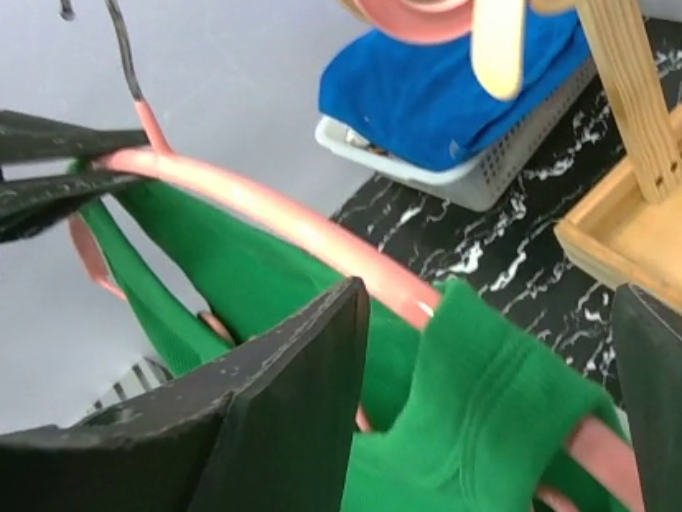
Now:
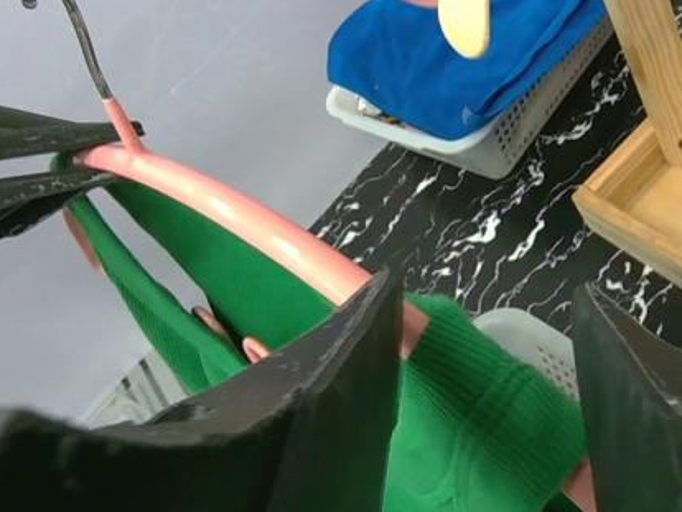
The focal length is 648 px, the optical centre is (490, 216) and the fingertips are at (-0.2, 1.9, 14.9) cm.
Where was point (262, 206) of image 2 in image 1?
[287, 198]
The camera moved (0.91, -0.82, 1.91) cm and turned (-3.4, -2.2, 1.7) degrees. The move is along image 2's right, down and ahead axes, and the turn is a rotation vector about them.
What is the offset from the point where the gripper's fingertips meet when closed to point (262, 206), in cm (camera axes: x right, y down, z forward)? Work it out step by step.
Match in image 1: (287, 198)
Lens distortion: small
With the camera's turn undone = (287, 198) rotated by (3.4, 2.2, -1.7) degrees = (312, 165)
Disparity in x = 312 - 262 = 50 px
Pixels from centre = 312 - 490 = -178 px
Depth = (focal length * move right - pixels from centre * move ahead) / disparity = (648 * 0.91 - (-178) * 1.91) / 50 = (589.68 - (-339.98)) / 50 = 929.66 / 50 = 18.6 cm
Right of the camera = (x - centre x) * depth / focal length = (262 - 490) * 18.6 / 648 = -6.5 cm
Down from the camera = (y - centre y) * depth / focal length = (206 - 216) * 18.6 / 648 = -0.3 cm
From the fingertips = (right, down, depth) - fingertips = (-6.5, -0.3, 18.6) - (-0.2, 1.9, 14.9) = (-6.3, -2.2, 3.7) cm
Between the fingers? no
